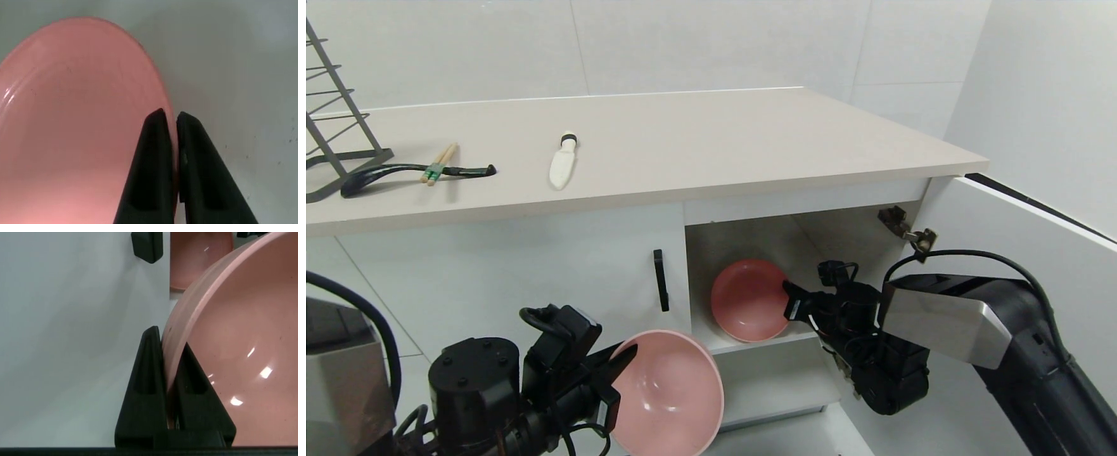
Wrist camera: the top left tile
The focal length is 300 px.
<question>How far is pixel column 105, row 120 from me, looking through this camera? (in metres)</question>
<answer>about 0.152 m</answer>
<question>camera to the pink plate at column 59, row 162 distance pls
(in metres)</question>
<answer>about 0.166 m</answer>
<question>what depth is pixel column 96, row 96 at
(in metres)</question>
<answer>about 0.156 m</answer>
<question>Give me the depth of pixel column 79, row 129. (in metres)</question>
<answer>about 0.161 m</answer>
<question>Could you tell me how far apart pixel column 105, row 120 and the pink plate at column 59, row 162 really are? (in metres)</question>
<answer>about 0.040 m</answer>
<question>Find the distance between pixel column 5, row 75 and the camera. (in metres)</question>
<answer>about 0.196 m</answer>
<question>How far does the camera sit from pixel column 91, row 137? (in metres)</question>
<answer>about 0.156 m</answer>
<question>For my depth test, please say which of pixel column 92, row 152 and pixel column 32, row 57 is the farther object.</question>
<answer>pixel column 32, row 57</answer>
